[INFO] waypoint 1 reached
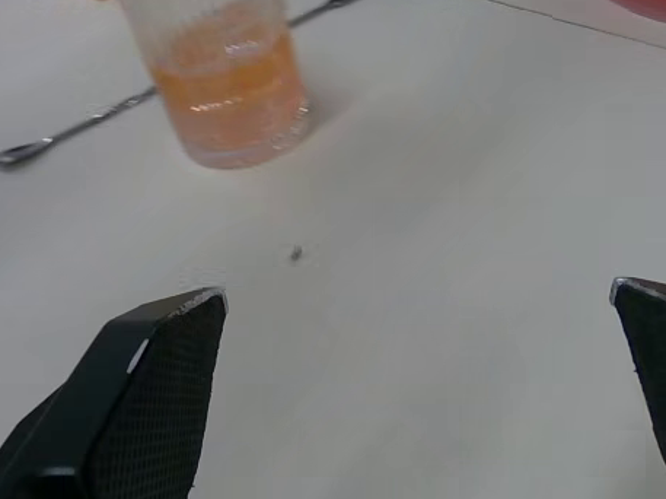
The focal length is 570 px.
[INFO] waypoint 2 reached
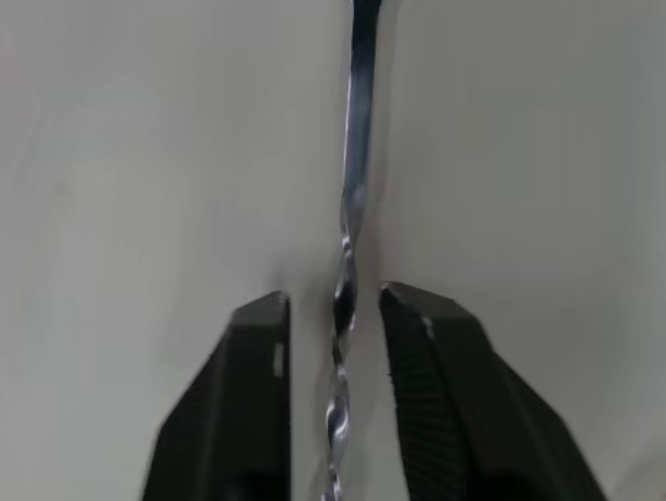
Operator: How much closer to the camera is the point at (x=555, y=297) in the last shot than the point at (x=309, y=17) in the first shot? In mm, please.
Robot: 281 millimeters
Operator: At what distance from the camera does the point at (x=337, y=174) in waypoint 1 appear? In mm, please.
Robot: 273 millimeters
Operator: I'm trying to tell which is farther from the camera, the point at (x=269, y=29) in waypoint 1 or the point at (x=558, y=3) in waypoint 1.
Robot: the point at (x=558, y=3) in waypoint 1
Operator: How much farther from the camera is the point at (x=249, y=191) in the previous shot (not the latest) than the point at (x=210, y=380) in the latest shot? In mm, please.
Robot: 201 millimeters
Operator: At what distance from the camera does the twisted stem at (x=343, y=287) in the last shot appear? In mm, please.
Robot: 105 millimeters
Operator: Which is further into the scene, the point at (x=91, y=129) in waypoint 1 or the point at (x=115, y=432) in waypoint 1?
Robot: the point at (x=91, y=129) in waypoint 1
